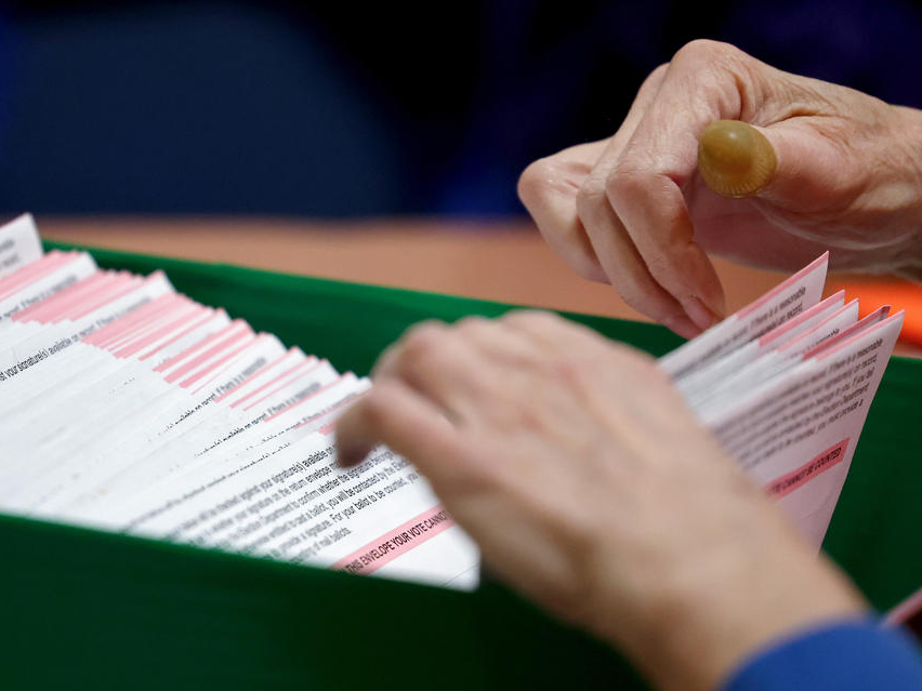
A gripper closing on the finger cover on thumb needs an opening of about 2 centimeters.
